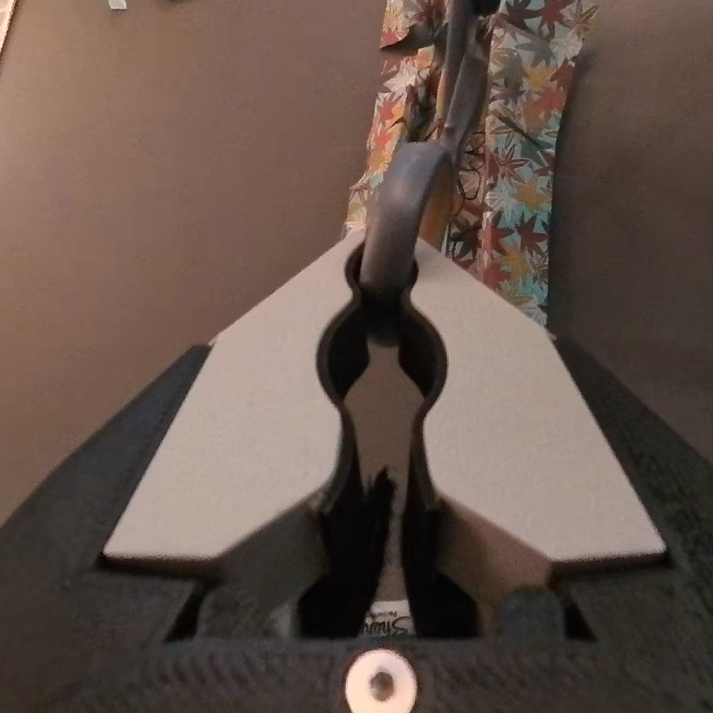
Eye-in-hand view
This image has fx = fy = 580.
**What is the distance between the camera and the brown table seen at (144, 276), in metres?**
About 0.302 m from the camera.

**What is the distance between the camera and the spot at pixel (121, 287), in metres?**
About 0.305 m from the camera.

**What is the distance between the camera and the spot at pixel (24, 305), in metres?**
About 0.322 m from the camera.

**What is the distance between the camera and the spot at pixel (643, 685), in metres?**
About 0.053 m from the camera.

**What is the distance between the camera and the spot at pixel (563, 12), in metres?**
About 0.243 m from the camera.

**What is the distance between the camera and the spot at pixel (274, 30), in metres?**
About 0.300 m from the camera.

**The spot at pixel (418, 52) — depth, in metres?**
Close to 0.260 m.

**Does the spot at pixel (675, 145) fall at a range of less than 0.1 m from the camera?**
No.

